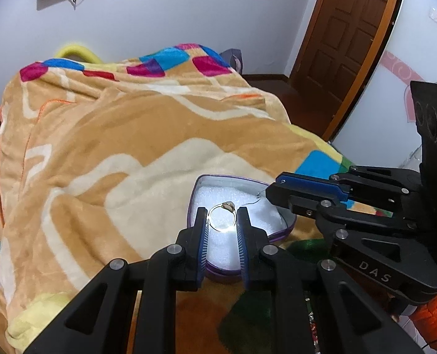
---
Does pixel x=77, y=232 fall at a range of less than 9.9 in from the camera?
yes
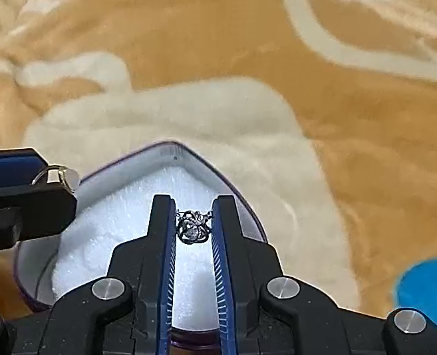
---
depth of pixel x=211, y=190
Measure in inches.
7.5
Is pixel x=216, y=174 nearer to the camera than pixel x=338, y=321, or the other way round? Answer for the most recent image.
pixel x=338, y=321
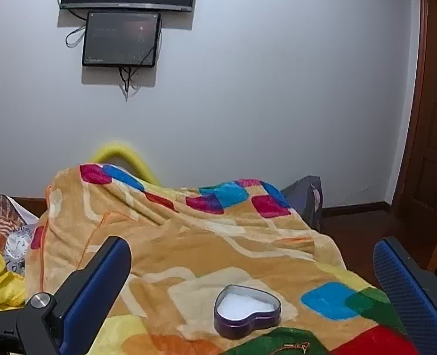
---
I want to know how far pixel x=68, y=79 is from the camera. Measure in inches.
53.8
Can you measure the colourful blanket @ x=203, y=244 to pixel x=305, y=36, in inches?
60.0
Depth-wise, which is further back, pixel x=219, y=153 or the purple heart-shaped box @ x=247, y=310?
pixel x=219, y=153
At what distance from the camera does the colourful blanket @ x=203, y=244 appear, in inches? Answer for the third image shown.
22.7
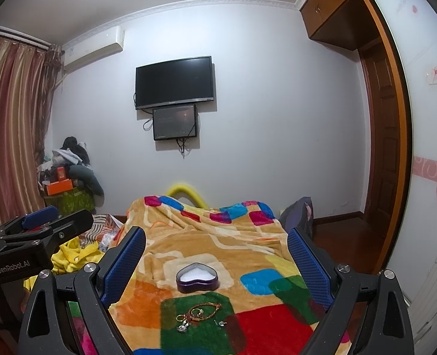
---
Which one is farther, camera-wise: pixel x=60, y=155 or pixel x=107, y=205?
pixel x=107, y=205
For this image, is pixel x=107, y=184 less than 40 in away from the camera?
no
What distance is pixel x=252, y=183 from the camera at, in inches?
67.1
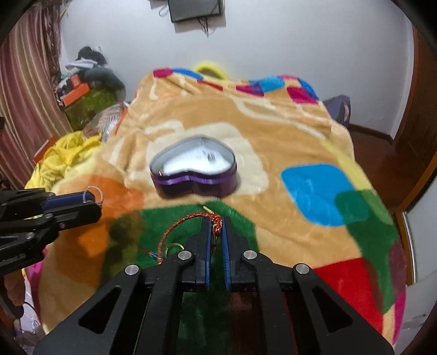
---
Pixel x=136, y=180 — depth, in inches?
8.7
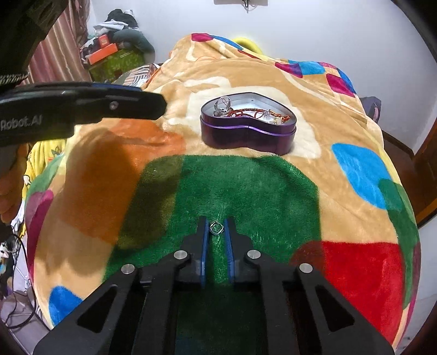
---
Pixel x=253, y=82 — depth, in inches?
10.0
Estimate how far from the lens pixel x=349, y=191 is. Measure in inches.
4.9
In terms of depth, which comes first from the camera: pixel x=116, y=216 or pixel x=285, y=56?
pixel x=116, y=216
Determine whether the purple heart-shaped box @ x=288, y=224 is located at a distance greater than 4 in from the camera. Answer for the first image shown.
yes
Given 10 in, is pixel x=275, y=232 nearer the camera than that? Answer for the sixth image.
yes
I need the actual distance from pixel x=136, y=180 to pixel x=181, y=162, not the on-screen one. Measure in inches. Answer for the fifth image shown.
2.8
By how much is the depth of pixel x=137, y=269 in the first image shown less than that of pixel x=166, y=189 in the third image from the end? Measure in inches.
65.1
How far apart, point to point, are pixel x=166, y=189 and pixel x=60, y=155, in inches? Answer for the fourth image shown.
48.3
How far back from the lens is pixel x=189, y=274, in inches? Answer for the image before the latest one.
2.7
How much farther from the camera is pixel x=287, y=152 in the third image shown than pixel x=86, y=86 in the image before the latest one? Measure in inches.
31.1
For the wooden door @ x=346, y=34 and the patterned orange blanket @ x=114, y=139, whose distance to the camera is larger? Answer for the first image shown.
wooden door
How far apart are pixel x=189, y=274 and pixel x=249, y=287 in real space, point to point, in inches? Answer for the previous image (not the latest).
1.1
